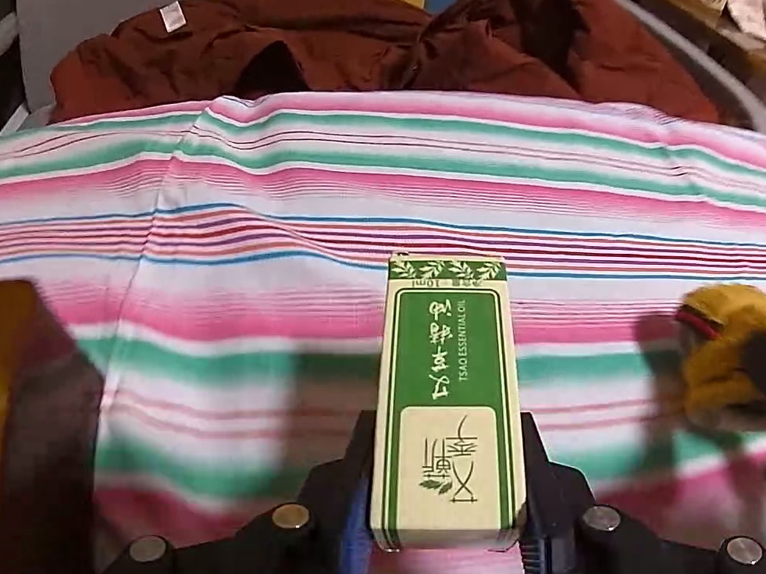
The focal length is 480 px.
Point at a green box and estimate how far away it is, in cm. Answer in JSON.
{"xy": [447, 468], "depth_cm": 9.2}
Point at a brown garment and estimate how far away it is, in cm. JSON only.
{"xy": [539, 26], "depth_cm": 64.6}
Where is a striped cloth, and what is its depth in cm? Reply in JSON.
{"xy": [213, 249], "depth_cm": 20.0}
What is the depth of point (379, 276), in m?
0.208
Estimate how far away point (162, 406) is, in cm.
15.5
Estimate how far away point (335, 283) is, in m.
0.199
